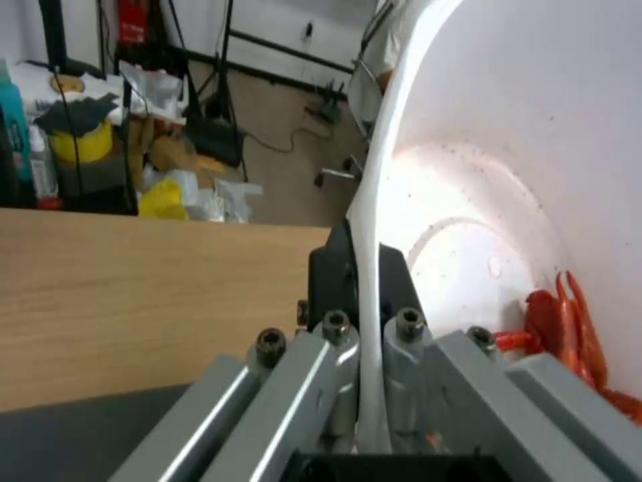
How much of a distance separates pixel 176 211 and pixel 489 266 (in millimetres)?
1369

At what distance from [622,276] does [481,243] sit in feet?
0.285

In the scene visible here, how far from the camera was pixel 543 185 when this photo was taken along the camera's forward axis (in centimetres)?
22.8

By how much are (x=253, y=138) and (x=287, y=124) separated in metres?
0.376

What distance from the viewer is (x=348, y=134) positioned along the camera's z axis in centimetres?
280.9

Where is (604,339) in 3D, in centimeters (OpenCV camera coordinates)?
(18.6, 4.7, 20.9)

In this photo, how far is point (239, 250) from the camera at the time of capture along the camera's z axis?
0.627 m

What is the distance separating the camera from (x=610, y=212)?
207mm

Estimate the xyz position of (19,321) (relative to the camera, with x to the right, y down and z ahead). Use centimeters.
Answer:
(-39.5, 7.8, 42.0)

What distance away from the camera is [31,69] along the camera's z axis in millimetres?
867

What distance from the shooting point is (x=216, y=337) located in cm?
51.1

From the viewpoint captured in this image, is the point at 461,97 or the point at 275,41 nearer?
the point at 461,97

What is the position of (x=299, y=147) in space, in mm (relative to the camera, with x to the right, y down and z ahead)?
(-154, -530, 2405)

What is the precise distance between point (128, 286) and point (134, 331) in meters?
0.065

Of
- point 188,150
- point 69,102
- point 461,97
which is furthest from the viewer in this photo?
point 188,150

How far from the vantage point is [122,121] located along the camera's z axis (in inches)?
35.76

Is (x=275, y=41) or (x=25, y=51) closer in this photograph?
(x=25, y=51)

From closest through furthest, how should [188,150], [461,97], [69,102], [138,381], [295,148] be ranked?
[461,97] → [138,381] → [69,102] → [188,150] → [295,148]

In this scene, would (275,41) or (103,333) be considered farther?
(275,41)

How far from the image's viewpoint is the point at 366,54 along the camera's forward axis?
191.8cm

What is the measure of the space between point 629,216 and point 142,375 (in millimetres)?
521

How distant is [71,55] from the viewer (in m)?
1.231

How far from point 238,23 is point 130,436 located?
260.6cm
